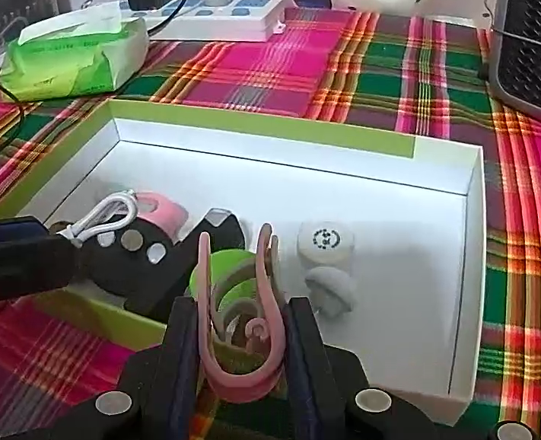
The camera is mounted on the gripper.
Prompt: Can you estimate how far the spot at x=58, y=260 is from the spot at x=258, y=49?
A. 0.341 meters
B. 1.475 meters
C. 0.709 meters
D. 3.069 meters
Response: A. 0.341 meters

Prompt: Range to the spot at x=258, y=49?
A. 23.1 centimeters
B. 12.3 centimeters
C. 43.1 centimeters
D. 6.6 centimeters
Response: C. 43.1 centimeters

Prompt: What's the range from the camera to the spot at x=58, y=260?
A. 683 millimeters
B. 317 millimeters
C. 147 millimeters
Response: C. 147 millimeters

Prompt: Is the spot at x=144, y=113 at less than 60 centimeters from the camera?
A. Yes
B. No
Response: A. Yes

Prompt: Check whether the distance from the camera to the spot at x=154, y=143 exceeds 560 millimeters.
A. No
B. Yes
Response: A. No

